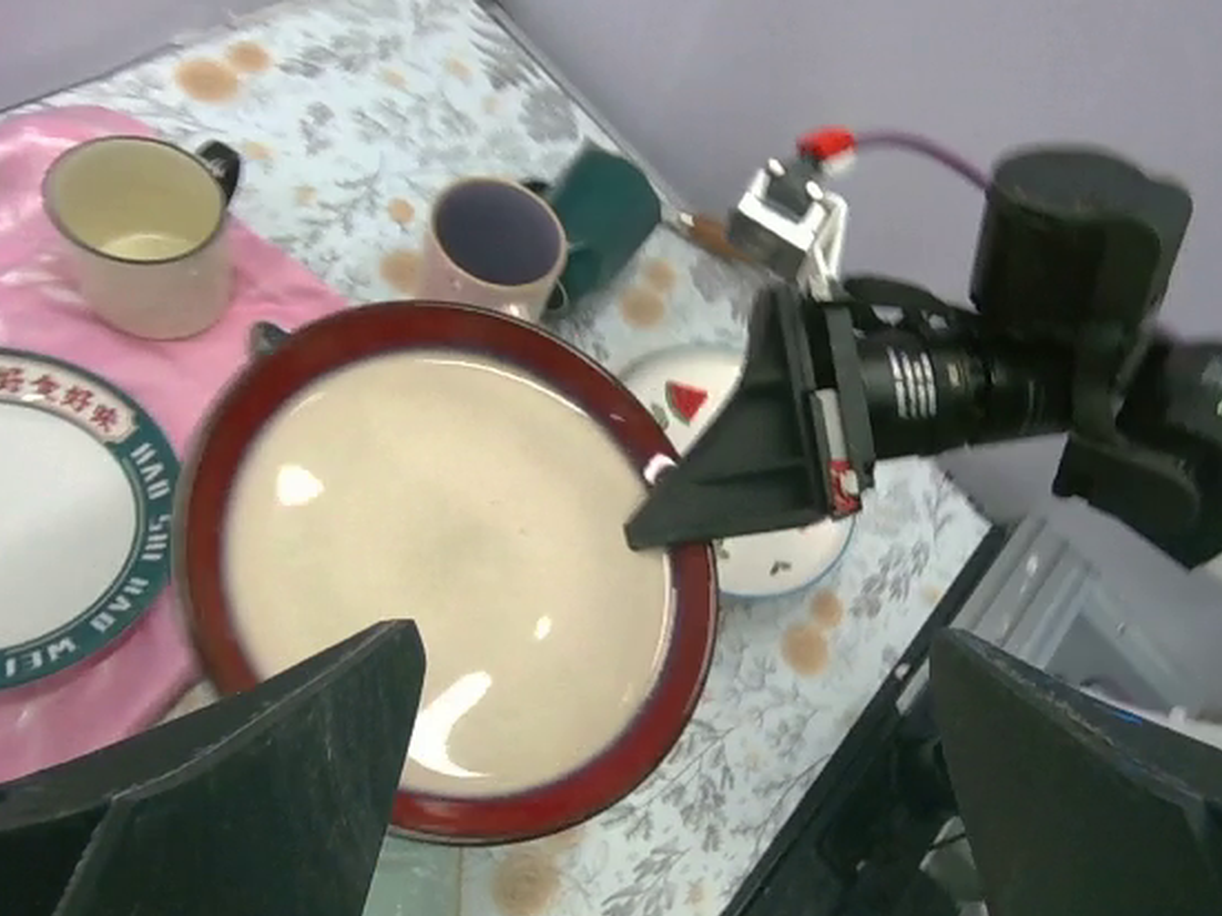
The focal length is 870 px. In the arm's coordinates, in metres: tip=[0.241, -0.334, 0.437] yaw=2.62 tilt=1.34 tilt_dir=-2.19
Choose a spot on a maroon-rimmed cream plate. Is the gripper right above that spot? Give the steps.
Maroon-rimmed cream plate: pixel (282, 382)
Where the gripper would land: (476, 795)
Offset right in the picture ≈ -0.085 m
Offset up in the picture ≈ 0.128 m
Picture right, in the arm's axes = (cos(yaw), sin(yaw)) = (cos(2.62), sin(2.62)) = (-0.867, 0.498)
Picture up, in the arm's axes = (-sin(yaw), cos(yaw)) = (-0.498, -0.867)
Move = offset right · picture right + offset up · picture up = -0.085 · (-0.867, 0.498) + 0.128 · (-0.498, -0.867) = (0.010, -0.153) m
Target = tip + move = (0.241, -0.334) + (0.010, -0.153) = (0.251, -0.487) m
Length of the move = √(0.010² + (-0.153)²) = 0.153 m
Lined up (within 0.02 m)? 0.153 ≥ 0.02, so no
